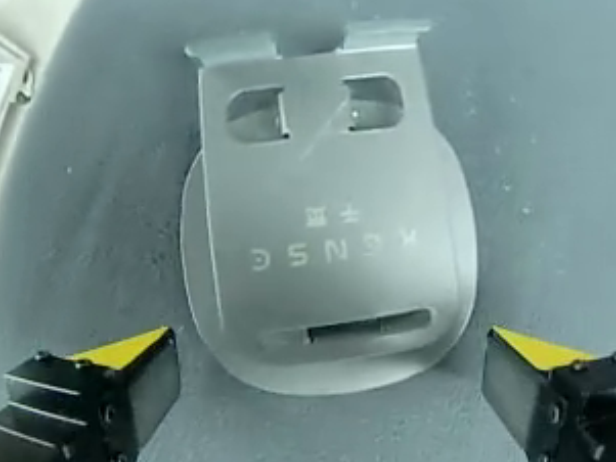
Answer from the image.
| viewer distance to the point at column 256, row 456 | 122 mm |
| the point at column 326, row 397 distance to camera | 123 mm |
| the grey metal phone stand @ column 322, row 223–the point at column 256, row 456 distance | 78 mm |
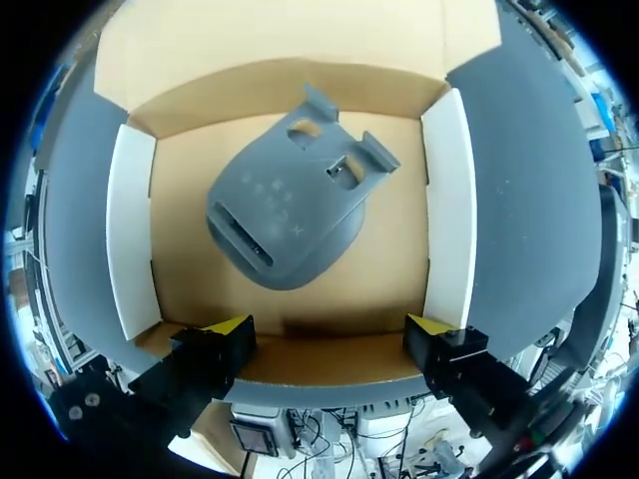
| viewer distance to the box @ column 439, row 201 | 110 mm |
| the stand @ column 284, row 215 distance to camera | 113 mm |
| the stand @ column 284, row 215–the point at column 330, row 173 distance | 35 mm |
